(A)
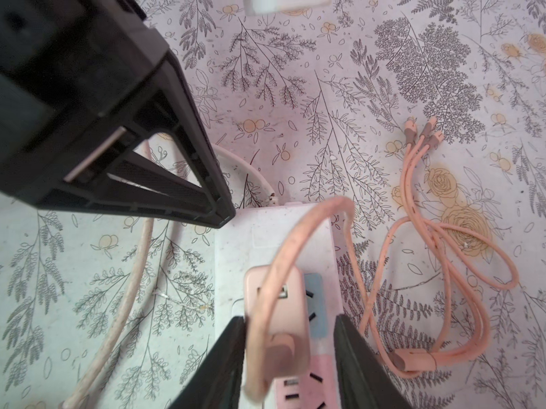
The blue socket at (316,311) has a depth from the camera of 139 millimeters.
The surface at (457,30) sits 241 millimeters from the camera.
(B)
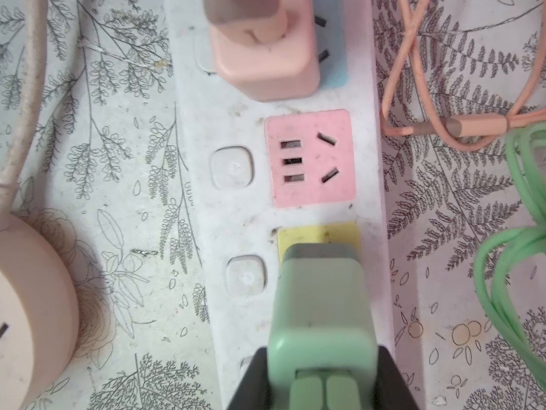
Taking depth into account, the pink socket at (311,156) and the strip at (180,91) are 55 millimeters apart.
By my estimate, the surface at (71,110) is 172 millimeters from the camera.
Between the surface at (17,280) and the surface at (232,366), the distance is 97 millimeters.
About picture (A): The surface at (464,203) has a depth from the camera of 187 millimeters.
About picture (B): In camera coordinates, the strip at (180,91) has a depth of 133 millimeters.
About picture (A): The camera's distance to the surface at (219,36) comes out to 237 millimeters.
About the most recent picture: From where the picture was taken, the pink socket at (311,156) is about 132 millimeters away.
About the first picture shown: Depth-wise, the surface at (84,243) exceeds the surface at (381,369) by 118 millimeters.
